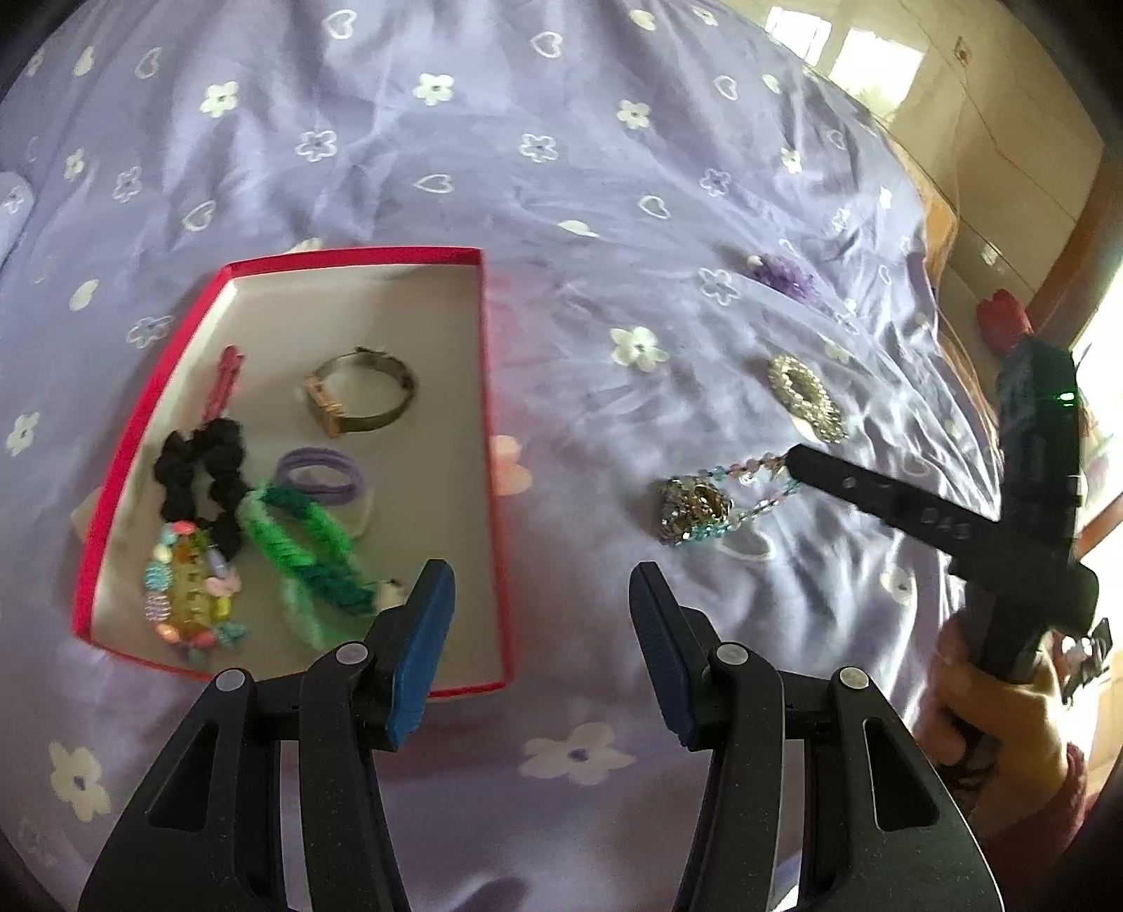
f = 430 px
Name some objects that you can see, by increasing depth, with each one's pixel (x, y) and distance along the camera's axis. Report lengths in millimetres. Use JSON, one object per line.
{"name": "black hair scrunchie", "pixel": [219, 445], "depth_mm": 175}
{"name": "purple hair tie", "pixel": [354, 487], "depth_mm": 180}
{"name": "wristwatch", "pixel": [330, 414], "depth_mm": 199}
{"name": "red hair clip", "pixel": [231, 360], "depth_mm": 211}
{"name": "purple hair tie", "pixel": [780, 273], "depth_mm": 392}

